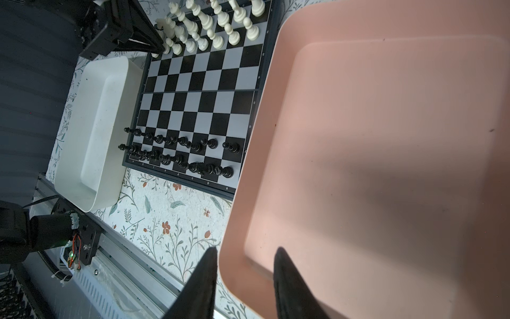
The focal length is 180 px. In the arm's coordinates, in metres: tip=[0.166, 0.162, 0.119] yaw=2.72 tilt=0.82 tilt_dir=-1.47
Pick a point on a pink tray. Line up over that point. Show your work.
Pink tray: at (376, 170)
Going straight down, the gripper lands at: (291, 227)
Error right in the image ≈ 0.079 m
Error up in the image ≈ 0.052 m
Image right, in the arm's axes = (cos(yaw), sin(yaw)) = (cos(2.72), sin(2.72)) = (-0.912, 0.409)
Image up, in the arm's axes = (-sin(yaw), cos(yaw)) = (-0.409, -0.912)
Move = error right × image right + error up × image up = 0.079 × (-0.912, 0.409) + 0.052 × (-0.409, -0.912) = (-0.093, -0.015) m
Target = tip + move = (0.166, 0.162) + (-0.093, -0.015) = (0.073, 0.147) m
Length of the move = √((-0.093)² + (-0.015)²) = 0.094 m
Lined up to begin with (within 0.02 m)? 0.094 ≥ 0.02, so no
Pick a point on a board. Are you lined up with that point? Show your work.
Board: at (200, 89)
Going straight down, the gripper lands at: (291, 227)
Error right in the image ≈ -0.113 m
Error up in the image ≈ 0.169 m
Image right, in the arm's axes = (cos(yaw), sin(yaw)) = (cos(2.72), sin(2.72)) = (-0.912, 0.409)
Image up, in the arm's axes = (-sin(yaw), cos(yaw)) = (-0.409, -0.912)
Move = error right × image right + error up × image up = -0.113 × (-0.912, 0.409) + 0.169 × (-0.409, -0.912) = (0.034, -0.200) m
Target = tip + move = (0.166, 0.162) + (0.034, -0.200) = (0.200, -0.038) m
Length of the move = √(0.034² + (-0.200)²) = 0.203 m
Lined up (within 0.02 m)? 0.203 ≥ 0.02, so no
